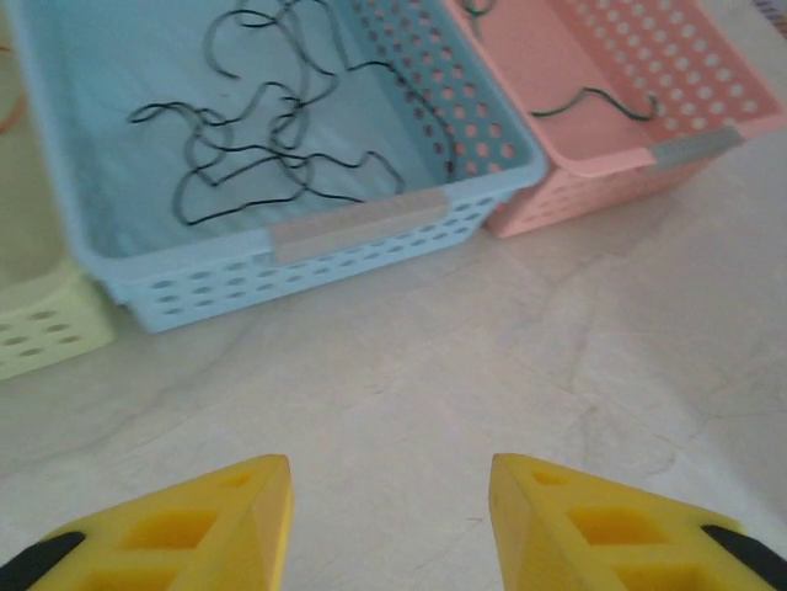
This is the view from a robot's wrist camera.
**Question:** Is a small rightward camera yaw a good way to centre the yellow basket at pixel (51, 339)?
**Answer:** No

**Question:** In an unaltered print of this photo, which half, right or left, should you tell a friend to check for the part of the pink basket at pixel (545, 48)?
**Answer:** Right

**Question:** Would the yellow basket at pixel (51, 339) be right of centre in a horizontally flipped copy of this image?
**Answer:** Yes

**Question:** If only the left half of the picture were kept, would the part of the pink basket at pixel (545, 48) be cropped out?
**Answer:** Yes

